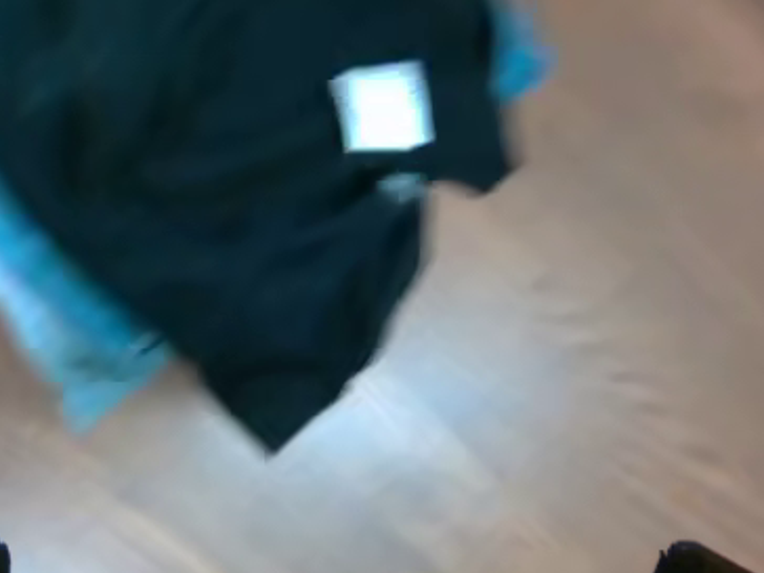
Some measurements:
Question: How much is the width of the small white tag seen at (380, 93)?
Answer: Best guess: 3.1 centimeters.

